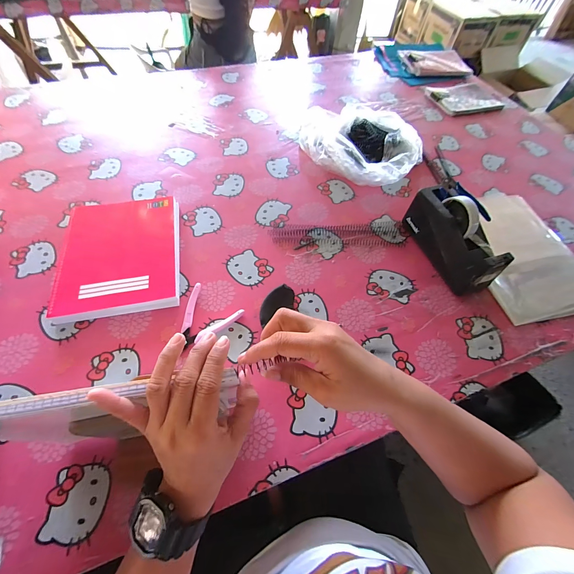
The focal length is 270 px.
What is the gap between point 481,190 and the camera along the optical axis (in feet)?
2.216

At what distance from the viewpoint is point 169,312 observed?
1.529 ft

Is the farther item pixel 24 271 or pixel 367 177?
pixel 367 177

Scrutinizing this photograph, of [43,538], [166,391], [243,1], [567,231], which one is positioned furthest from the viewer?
[243,1]

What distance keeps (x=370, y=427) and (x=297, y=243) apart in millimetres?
352

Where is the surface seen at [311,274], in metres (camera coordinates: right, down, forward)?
(0.047, -0.024, 0.523)

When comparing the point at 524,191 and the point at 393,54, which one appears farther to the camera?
the point at 393,54

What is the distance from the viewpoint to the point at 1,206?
572mm

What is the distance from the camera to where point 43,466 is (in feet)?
1.160

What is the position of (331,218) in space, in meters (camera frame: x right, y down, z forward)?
(0.098, -0.150, 0.596)

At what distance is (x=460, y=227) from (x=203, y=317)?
0.483 m

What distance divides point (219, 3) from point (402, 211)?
1.354m

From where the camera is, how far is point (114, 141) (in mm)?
710

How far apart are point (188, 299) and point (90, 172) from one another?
1.445 ft

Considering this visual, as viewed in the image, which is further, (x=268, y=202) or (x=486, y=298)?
(x=268, y=202)

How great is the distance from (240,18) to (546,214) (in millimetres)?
1493

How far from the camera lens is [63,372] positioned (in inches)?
16.18

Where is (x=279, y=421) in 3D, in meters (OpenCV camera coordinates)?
(-0.012, 0.195, 0.394)

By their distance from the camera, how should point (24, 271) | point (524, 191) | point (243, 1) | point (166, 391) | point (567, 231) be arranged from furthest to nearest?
point (243, 1), point (524, 191), point (567, 231), point (24, 271), point (166, 391)

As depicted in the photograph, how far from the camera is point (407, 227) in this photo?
1.925ft

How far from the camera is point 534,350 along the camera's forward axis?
462 millimetres

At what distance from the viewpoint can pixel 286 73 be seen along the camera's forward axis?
0.961 meters

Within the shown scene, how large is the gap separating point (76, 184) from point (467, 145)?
1.023 metres
